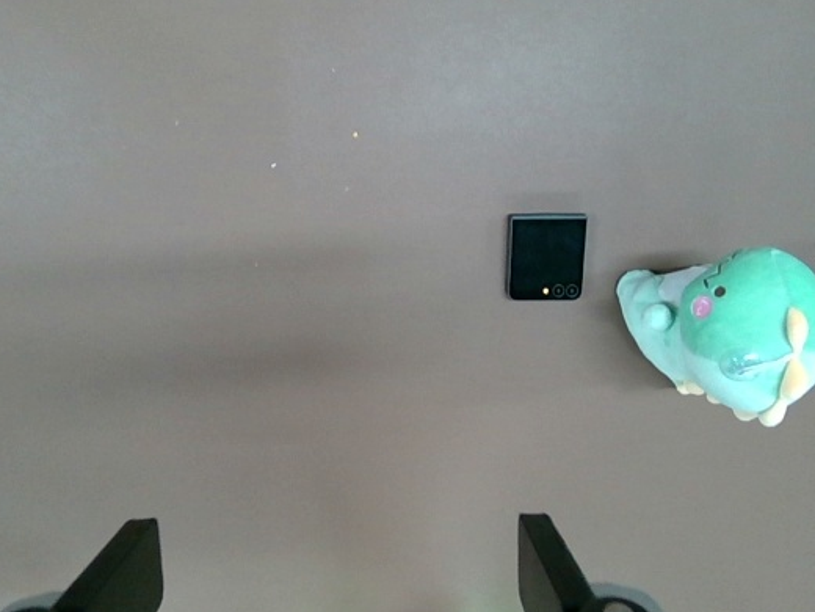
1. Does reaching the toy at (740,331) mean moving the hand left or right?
Right
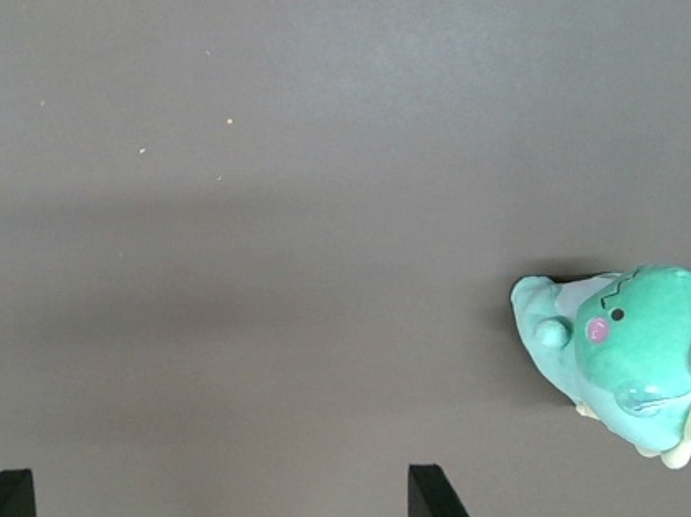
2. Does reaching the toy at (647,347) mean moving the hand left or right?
Right
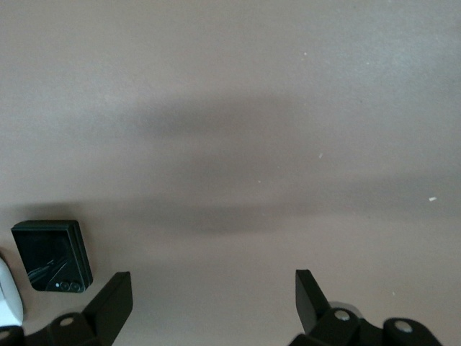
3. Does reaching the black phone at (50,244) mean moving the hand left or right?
Left
